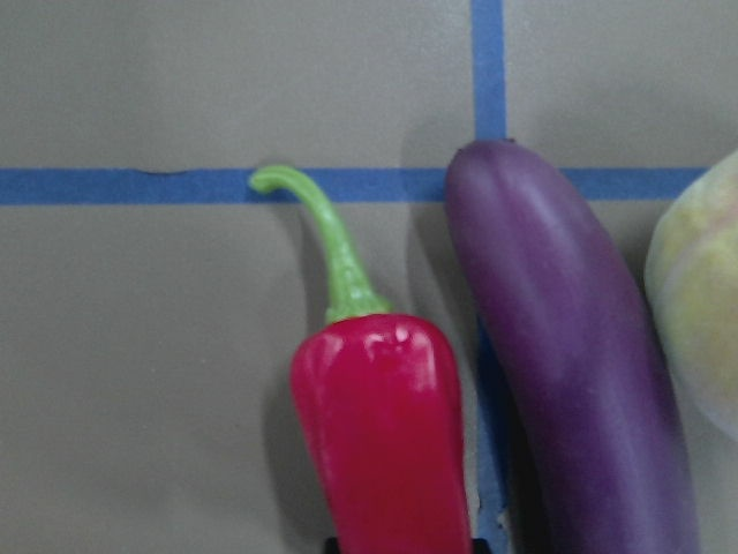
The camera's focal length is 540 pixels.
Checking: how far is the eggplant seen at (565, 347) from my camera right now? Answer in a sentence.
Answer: The eggplant seen at (565, 347) has a depth from the camera of 13 cm.
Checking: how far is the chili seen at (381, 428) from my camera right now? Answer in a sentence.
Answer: The chili seen at (381, 428) has a depth from the camera of 13 cm.
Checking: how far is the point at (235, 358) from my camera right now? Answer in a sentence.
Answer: The point at (235, 358) has a depth from the camera of 16 cm.
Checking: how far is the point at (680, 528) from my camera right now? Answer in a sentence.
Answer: The point at (680, 528) has a depth from the camera of 14 cm.
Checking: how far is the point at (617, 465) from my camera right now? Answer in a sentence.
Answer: The point at (617, 465) has a depth from the camera of 13 cm.
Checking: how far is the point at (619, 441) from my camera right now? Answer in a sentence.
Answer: The point at (619, 441) has a depth from the camera of 13 cm.
